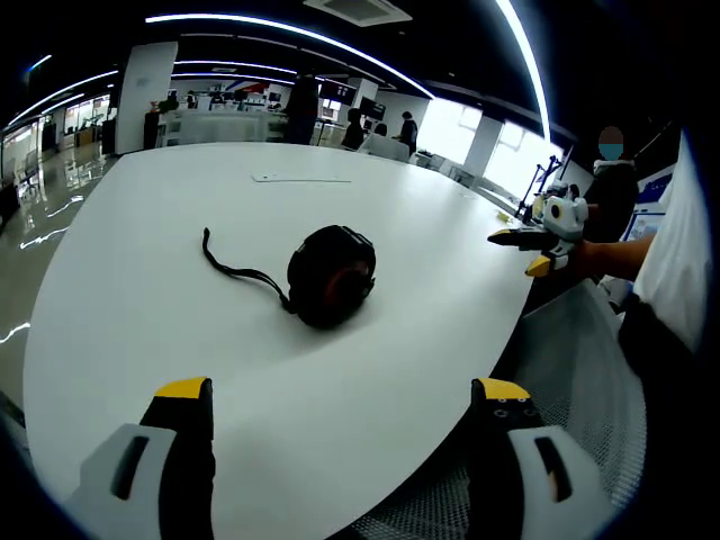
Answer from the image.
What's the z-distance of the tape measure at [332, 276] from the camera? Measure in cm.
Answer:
approximately 19.9 centimetres
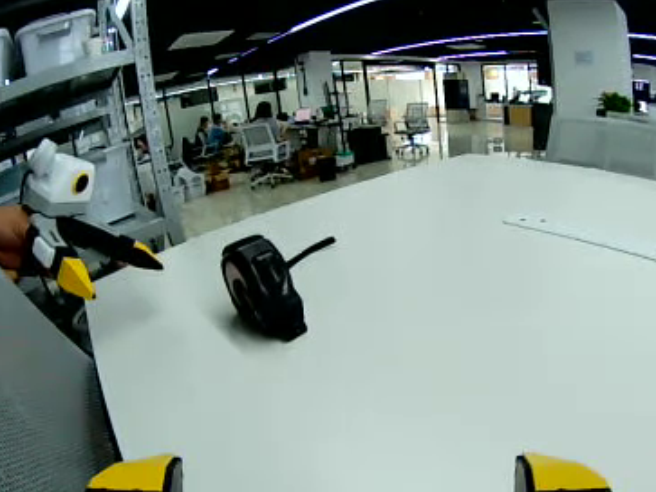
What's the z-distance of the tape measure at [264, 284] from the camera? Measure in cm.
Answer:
approximately 33.6 centimetres
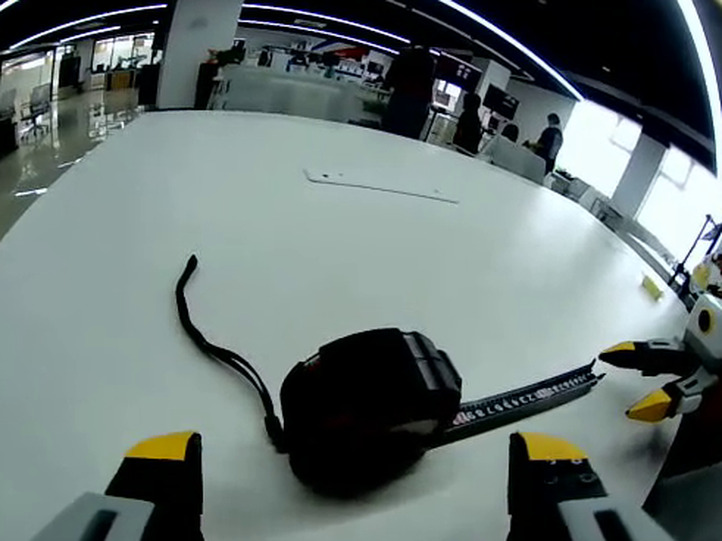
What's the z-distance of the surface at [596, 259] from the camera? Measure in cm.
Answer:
approximately 68.4 centimetres
